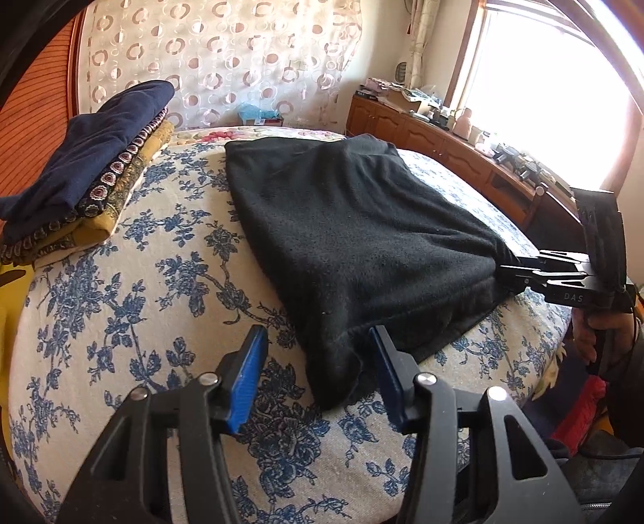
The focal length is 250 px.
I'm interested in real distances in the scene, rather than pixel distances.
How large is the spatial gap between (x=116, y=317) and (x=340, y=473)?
156mm

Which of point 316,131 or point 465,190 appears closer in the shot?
point 465,190

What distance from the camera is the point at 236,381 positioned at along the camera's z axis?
0.073 m

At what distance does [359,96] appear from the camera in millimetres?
1795

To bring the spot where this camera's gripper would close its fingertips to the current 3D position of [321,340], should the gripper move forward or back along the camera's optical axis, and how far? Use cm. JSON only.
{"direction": "back", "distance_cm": 2.0}

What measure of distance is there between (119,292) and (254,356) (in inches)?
4.60

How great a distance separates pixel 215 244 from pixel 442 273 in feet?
0.563

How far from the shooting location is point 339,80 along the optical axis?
1679 mm

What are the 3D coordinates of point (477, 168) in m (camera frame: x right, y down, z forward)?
(0.889, -0.560, 1.107)

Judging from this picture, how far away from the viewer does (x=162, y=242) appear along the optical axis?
16.8 cm

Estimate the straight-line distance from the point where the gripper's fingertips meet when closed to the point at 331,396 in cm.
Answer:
3.6

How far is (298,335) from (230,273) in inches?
2.56

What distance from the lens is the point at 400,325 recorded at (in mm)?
138

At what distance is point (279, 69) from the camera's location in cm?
147.1

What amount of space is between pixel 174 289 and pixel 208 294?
1.01 inches

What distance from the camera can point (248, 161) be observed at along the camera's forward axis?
0.867 feet

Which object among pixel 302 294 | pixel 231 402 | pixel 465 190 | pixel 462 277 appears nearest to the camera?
pixel 231 402

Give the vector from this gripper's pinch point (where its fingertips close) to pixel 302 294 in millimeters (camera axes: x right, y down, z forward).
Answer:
(-9, -21, 3)

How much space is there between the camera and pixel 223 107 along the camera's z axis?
60.18 inches

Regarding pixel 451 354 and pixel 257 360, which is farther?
pixel 451 354

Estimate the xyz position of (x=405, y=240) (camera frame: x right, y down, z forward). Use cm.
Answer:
(6.8, -2.2, 18.7)

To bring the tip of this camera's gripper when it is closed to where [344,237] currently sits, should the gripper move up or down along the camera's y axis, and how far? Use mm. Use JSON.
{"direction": "up", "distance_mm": 57}

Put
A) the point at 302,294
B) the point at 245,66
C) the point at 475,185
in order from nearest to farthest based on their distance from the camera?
the point at 302,294
the point at 475,185
the point at 245,66

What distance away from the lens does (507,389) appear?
0.423 feet

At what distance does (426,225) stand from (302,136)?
4.042 feet

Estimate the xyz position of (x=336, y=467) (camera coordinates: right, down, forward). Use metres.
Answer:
(0.008, 0.094, 0.089)

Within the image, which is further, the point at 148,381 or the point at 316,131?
the point at 316,131
